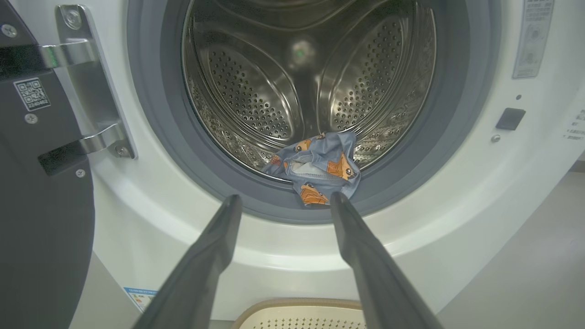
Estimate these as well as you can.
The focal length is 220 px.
Input: What's the distance to the grey gasket at (280, 203) from the camera position? Roughly is fine.
Output: approximately 12 inches
Input: Let me know the depth of the point at (443, 147). Roughly is fine.
Output: approximately 9 inches
Input: Estimate the real-world distance between the grey gasket at (280, 203) and the drum at (268, 113). Roughly is fine.
Output: approximately 14 inches
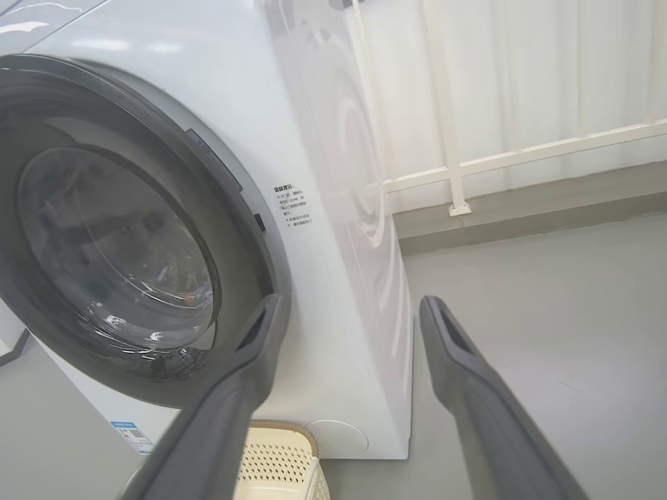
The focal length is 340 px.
Input: What's the distance to the white railing at (593, 139) from the camera position? Roughly is fine.
Output: approximately 43 inches
Input: Let me know the depth of the point at (147, 156). Roughly is fine.
Output: approximately 14 inches
Input: Estimate the real-world distance between the point at (21, 223) and the white railing at (593, 139). Roughly is fine.
Output: approximately 57 inches
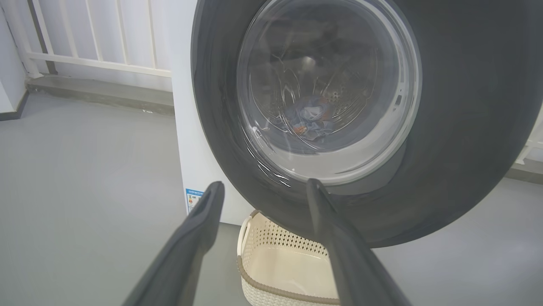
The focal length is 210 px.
Input: What's the distance to the point at (480, 235) from the camera position? Roughly is fine.
Output: approximately 32 inches
Input: Let me know the depth of the white railing at (98, 63). Roughly is fine.
Output: approximately 50 inches
Input: Estimate the real-world distance between the white railing at (98, 63) and the point at (488, 260). Roughly is fine.
Output: approximately 88 inches
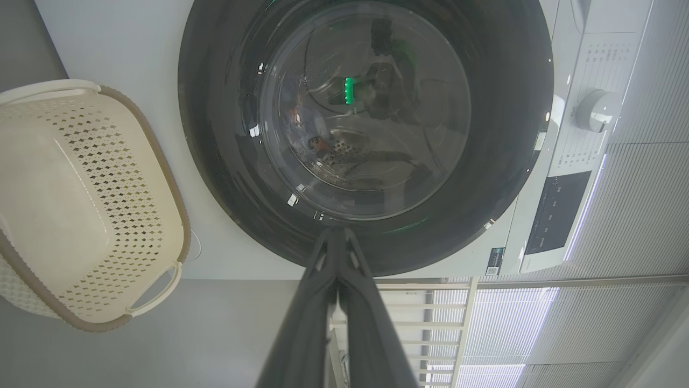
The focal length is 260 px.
Input: What's the distance to the door at (484, 215) from the camera position? Roughly is fine.
Output: approximately 15 inches
Input: Let me know the depth of the point at (102, 177). Roughly is fine.
Output: approximately 17 inches
Input: Estimate the real-world distance between the point at (136, 126) and the door at (484, 215). Roughly is fine.
Output: approximately 21 inches
